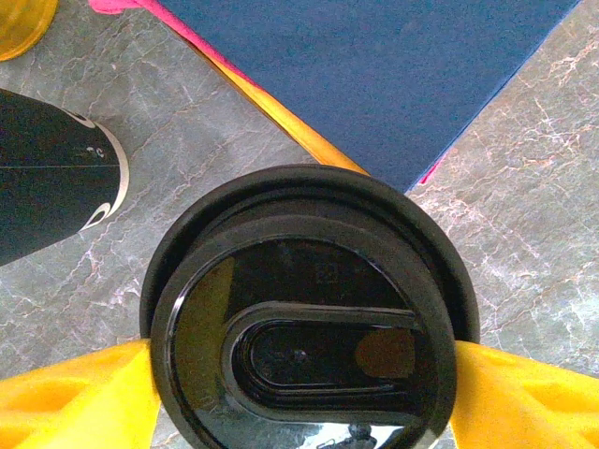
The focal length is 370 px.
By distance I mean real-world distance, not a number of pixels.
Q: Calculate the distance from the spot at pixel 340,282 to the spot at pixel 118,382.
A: approximately 1.9 inches
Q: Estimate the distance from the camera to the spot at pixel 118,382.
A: approximately 2.8 inches
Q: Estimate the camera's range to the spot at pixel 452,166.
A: approximately 7.4 inches
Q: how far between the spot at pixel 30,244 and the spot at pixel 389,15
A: approximately 6.3 inches
